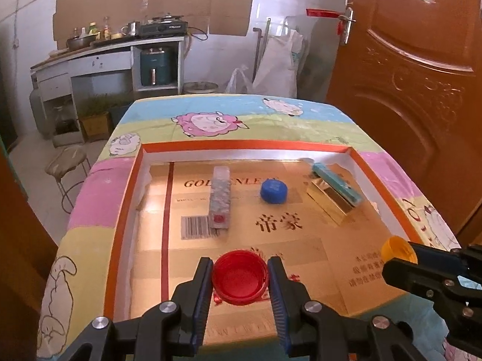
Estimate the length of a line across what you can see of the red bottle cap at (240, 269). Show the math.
True span ≈ 3.1 cm
Edges: (240, 249), (240, 306)
Span in the image = 306 - 249 = 57 px
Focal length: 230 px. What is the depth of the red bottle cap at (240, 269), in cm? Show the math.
Distance from the camera = focal length * true span / span in the image = 230 * 3.1 / 57 = 12.5 cm
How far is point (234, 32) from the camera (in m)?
1.51
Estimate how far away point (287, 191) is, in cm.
24.8
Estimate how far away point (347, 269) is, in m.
0.20
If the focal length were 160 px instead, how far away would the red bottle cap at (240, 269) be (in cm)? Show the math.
Distance from the camera = focal length * true span / span in the image = 160 * 3.1 / 57 = 8.7 cm
